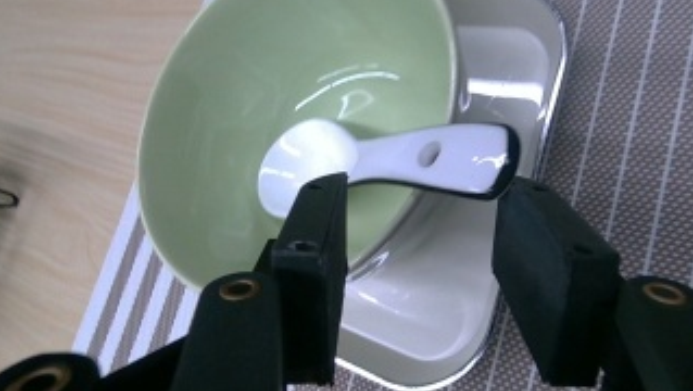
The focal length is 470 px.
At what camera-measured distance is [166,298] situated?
0.823 feet

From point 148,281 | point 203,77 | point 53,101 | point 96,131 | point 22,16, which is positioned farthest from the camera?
point 22,16

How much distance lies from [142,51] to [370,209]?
0.226 meters

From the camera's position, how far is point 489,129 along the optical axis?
3.99 inches

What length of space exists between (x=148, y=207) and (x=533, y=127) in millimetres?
141

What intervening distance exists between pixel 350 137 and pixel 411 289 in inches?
2.45

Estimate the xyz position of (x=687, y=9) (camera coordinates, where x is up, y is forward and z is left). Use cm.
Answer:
(6.6, 15.7, -12.1)

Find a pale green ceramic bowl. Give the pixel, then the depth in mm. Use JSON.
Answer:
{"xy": [274, 79], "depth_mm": 196}

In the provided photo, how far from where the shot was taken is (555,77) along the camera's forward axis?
0.160m

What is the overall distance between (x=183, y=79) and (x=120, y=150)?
14.4 cm

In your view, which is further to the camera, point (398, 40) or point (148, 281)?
point (148, 281)

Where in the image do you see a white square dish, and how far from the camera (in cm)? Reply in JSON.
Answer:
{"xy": [426, 318], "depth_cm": 17.6}

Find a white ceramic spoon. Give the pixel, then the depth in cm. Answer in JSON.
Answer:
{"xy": [394, 157], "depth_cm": 12.3}

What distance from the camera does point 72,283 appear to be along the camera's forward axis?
0.295m

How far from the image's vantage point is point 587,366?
7.3cm

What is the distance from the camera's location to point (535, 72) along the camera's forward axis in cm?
17.4

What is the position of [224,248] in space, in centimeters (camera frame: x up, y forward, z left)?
(-1.9, 17.4, 4.3)

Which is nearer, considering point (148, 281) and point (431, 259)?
point (431, 259)

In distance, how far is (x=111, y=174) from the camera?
0.303 meters

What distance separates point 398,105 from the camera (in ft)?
0.617
